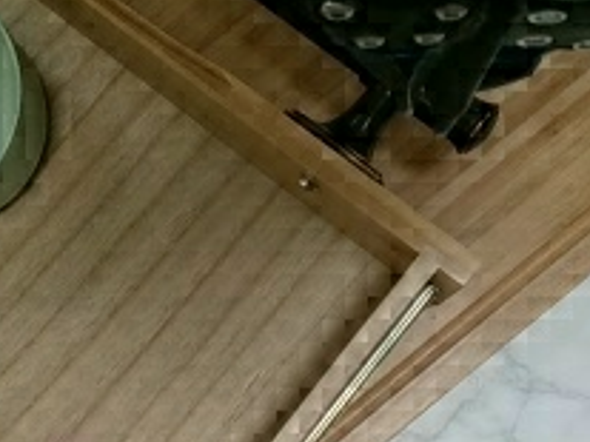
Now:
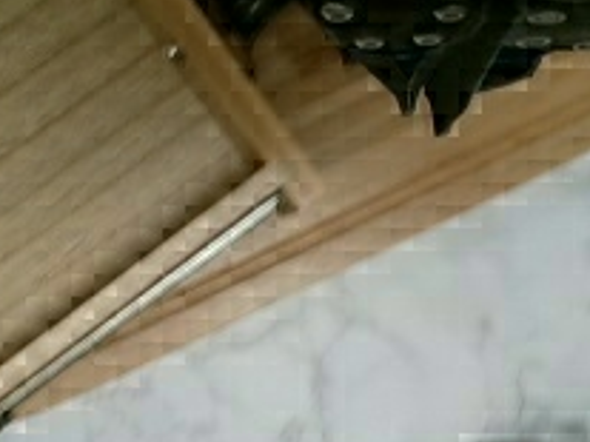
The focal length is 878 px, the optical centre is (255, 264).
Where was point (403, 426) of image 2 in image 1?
out of view
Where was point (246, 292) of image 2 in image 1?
[424, 384]
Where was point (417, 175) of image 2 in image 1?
[552, 233]
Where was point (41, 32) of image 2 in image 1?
[176, 203]
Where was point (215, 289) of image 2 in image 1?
[391, 390]
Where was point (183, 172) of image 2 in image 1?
[333, 289]
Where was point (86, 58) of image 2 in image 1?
[220, 213]
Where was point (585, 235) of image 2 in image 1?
out of view
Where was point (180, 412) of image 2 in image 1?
out of view
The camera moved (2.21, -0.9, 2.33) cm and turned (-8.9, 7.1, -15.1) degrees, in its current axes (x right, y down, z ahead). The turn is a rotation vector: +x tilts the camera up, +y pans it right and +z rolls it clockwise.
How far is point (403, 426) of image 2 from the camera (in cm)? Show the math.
In image 1: out of view, so can't triangulate
Depth ~ 42.6 cm
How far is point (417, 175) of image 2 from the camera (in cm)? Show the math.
In image 1: (552, 233)
Lens distortion: small
With the camera's turn undone = (552, 233) rotated by (8.9, -7.1, 15.1) degrees = (454, 163)
Shift in x = 454 - 417 = 37 px
Pixels from centre = 454 - 255 = 199 px
Depth = (focal length * move right - pixels from centre * move ahead) / shift = (878 * 2.21 - 199 * 2.33) / 37 = (1940.38 - 463.67) / 37 = 1476.71 / 37 = 39.9 cm
